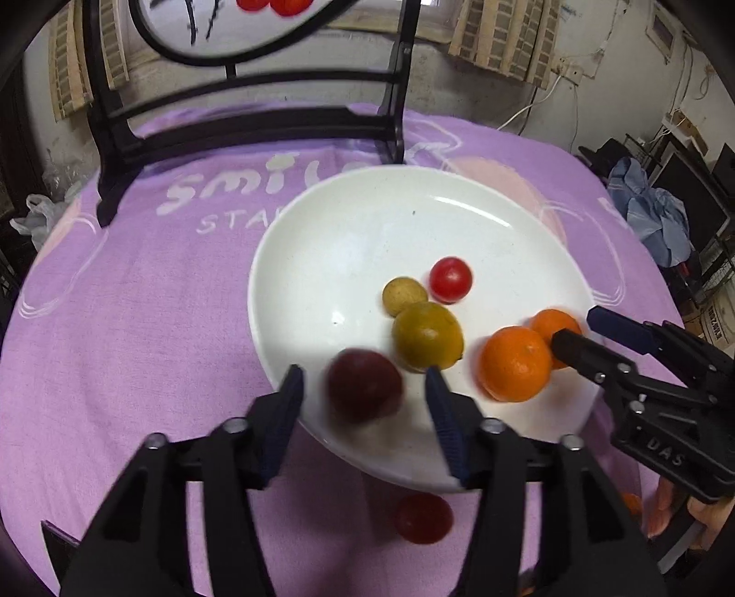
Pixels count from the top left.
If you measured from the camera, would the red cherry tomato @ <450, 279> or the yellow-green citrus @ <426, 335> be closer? the yellow-green citrus
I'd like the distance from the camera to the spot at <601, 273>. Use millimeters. approximately 231mm
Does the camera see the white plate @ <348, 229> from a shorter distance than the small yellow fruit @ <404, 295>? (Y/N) N
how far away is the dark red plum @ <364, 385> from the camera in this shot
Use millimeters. approximately 116mm
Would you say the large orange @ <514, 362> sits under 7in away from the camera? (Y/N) Y
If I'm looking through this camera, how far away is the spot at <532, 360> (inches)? approximately 5.2in
